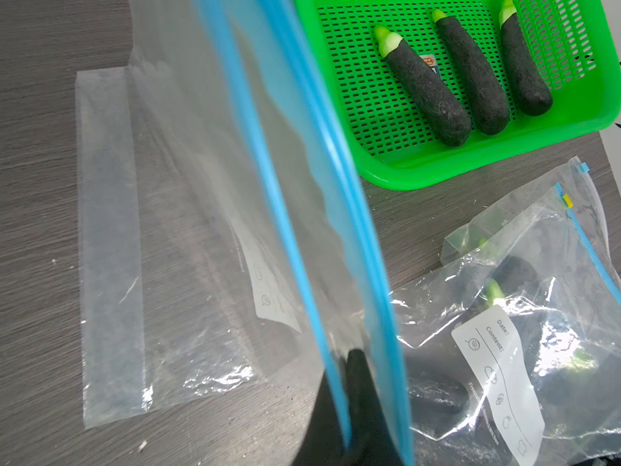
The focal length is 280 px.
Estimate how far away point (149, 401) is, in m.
0.220
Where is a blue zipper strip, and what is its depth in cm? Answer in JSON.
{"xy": [594, 259], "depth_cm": 27.4}
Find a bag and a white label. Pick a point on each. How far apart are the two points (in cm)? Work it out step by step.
Bag: pixel (541, 376), depth ≈ 26.3 cm
White label: pixel (487, 338), depth ≈ 23.9 cm
Offset in the image plane ≈ 7.8 cm
Depth offset = 26.3 − 23.9 = 2.4 cm
Straight-line distance = √(offset in the image plane² + depth offset²) = √(7.8² + 2.4²) = 8.2 cm
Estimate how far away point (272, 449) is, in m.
0.247
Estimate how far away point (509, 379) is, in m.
0.237
